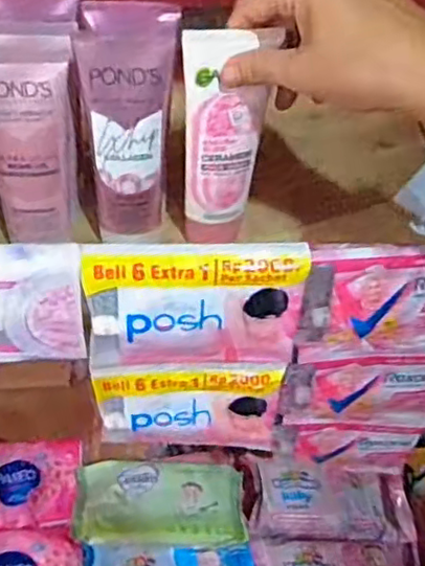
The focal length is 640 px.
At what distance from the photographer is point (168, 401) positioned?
1.468 feet

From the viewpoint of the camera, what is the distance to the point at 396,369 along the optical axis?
442 millimetres

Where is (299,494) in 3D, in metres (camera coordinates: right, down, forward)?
(0.099, 0.240, 0.721)

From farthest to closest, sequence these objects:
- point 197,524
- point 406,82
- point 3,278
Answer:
point 197,524
point 3,278
point 406,82

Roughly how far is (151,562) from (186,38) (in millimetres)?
515

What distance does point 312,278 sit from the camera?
38.3 centimetres

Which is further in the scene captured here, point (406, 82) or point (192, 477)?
point (192, 477)

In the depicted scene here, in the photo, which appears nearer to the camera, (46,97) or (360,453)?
(46,97)

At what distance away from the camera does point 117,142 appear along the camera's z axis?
0.413 meters

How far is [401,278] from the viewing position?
1.279ft

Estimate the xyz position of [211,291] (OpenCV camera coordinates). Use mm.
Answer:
(0, 5, 378)

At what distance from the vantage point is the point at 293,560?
0.665m

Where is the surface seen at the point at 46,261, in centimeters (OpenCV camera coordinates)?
(-9.4, -1.2, 36.2)

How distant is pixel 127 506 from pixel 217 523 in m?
0.099

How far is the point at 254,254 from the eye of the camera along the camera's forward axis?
1.231 feet

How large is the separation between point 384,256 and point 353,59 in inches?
4.30

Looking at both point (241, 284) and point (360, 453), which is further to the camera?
point (360, 453)

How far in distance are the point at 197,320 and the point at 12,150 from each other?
0.157m

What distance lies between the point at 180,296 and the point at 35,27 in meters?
0.196

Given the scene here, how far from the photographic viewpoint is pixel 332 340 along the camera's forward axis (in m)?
0.413

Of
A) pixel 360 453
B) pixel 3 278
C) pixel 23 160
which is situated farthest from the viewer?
pixel 360 453

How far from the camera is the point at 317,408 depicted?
464mm

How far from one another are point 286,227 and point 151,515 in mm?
351
